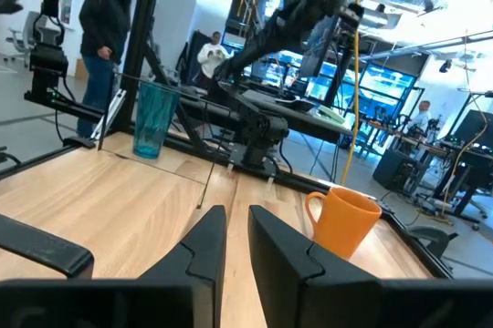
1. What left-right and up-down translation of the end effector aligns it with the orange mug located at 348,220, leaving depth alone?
right 207 millimeters, then down 193 millimeters
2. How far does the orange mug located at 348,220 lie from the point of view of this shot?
approximately 472 millimeters
